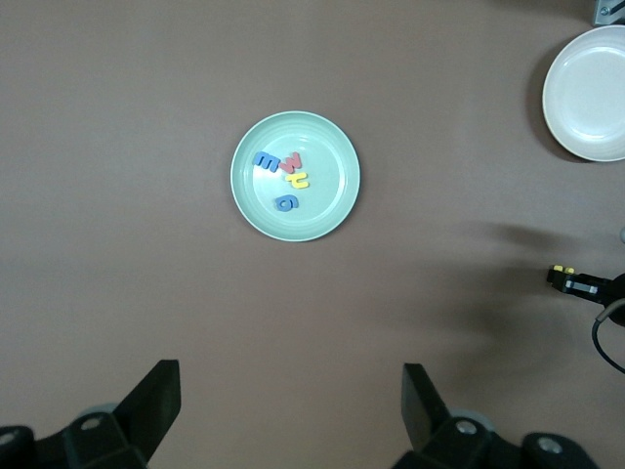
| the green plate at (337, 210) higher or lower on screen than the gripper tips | higher |
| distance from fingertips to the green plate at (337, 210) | 18 inches |
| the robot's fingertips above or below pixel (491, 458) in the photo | above |
